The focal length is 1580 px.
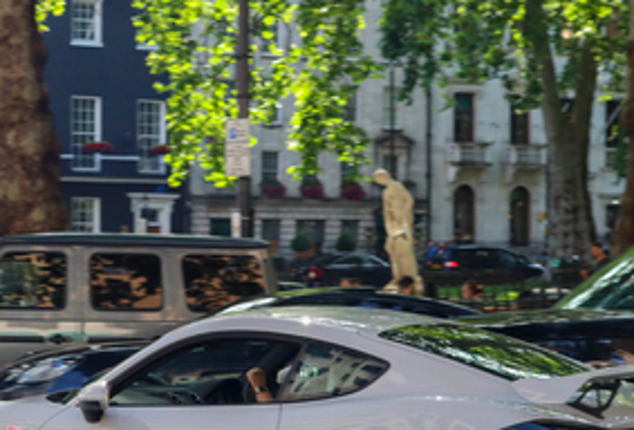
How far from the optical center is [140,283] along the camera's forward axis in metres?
13.5

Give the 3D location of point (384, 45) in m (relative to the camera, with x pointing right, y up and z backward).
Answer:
(1.55, 3.93, -37.09)

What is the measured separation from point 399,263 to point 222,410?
16.8 m

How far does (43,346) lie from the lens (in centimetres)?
1316

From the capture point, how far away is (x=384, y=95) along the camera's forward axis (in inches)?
2699

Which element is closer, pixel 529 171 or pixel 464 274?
pixel 464 274

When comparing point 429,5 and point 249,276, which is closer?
point 249,276

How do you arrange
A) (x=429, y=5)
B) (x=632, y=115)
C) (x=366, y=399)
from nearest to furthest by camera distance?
1. (x=366, y=399)
2. (x=632, y=115)
3. (x=429, y=5)

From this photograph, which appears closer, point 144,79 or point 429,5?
point 429,5

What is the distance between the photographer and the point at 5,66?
1821 cm

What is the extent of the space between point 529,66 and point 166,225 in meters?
29.1

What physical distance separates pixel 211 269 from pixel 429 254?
129ft

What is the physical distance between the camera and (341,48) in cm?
3561

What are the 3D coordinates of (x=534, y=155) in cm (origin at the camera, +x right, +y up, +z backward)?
(977, 266, -7226)

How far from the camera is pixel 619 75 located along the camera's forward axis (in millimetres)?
37533

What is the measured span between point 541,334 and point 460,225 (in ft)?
202

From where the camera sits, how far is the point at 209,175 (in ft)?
124

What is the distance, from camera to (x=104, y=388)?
7054 millimetres

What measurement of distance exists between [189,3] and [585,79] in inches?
374

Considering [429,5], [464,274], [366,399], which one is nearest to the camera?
[366,399]

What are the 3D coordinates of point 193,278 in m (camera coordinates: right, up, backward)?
(-1.06, -0.55, -13.53)

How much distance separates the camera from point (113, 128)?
63.4m

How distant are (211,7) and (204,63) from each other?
236 centimetres
